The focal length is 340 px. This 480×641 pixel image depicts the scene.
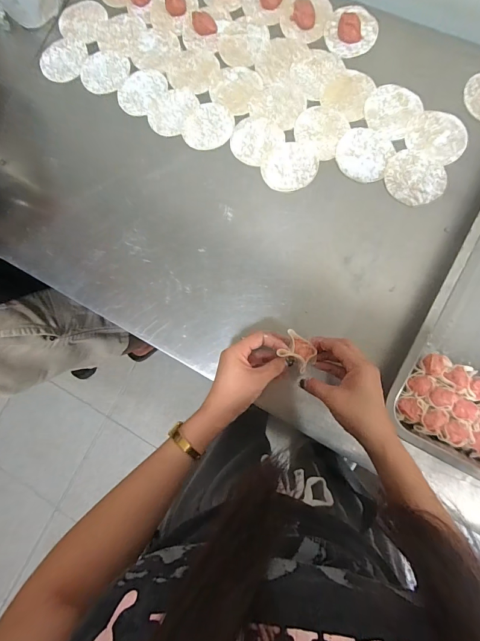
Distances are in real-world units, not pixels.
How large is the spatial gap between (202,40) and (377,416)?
1.993 ft

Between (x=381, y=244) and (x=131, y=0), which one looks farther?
(x=131, y=0)

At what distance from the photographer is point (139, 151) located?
0.543 meters

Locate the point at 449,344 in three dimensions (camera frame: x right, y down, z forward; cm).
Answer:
(27.6, 3.1, 45.4)

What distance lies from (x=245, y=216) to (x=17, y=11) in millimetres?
499

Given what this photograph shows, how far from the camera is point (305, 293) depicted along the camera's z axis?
1.598 ft

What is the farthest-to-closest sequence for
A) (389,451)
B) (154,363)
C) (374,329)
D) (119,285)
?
(154,363) > (119,285) > (374,329) > (389,451)

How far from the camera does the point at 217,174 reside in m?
0.519

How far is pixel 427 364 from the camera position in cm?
42.3

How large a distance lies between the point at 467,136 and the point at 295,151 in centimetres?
23.6

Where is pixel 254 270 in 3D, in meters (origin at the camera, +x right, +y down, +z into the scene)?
(0.022, -0.073, 0.504)

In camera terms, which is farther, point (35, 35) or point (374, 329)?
point (35, 35)

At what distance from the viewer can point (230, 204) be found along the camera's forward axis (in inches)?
20.25

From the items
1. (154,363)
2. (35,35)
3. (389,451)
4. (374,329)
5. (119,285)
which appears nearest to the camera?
(389,451)

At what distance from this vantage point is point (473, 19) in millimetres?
500

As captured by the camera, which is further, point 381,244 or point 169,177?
point 169,177

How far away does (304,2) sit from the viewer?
0.533 m

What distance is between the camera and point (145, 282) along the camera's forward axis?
522 millimetres

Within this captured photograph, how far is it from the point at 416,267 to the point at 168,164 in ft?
1.300

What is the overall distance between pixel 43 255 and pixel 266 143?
38.9cm

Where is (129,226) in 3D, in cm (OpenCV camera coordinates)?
(-17.4, -14.7, 54.1)

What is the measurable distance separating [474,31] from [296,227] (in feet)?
1.300

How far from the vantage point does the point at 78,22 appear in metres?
0.573
